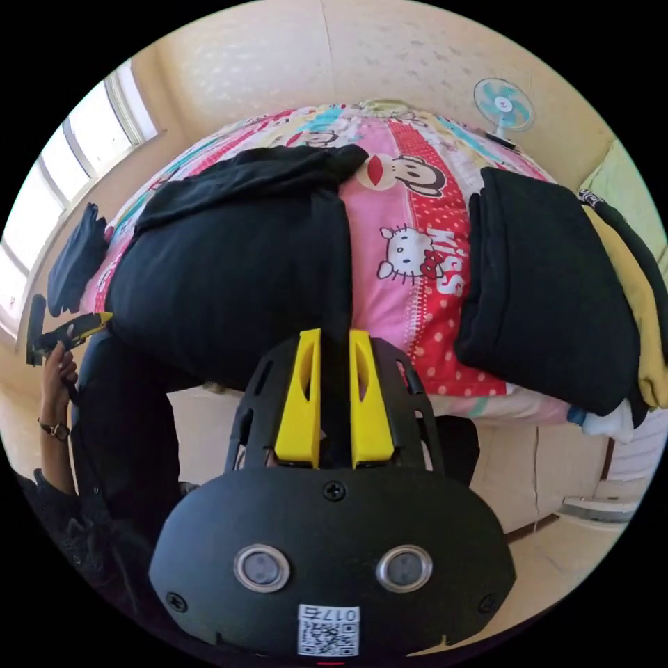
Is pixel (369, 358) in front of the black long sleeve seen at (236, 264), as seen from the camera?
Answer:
yes
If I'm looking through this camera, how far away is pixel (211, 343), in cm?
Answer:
19.1 cm
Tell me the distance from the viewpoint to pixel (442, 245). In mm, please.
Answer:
193 mm
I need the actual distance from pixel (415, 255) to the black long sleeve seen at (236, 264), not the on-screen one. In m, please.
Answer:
0.200 m
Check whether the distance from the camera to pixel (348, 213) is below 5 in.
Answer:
no
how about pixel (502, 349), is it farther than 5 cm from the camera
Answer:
yes
